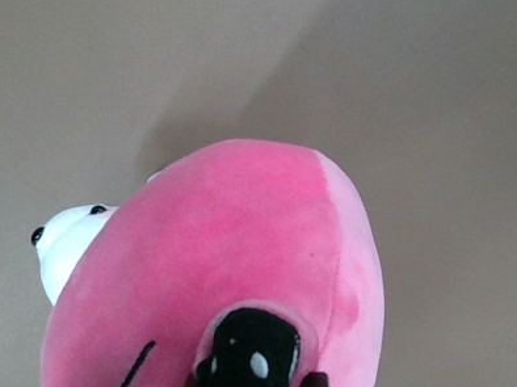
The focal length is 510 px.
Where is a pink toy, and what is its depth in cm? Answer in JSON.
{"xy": [232, 276], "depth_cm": 16.8}
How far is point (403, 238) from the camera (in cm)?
50.5
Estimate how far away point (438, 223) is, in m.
0.501
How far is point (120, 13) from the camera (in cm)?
42.5
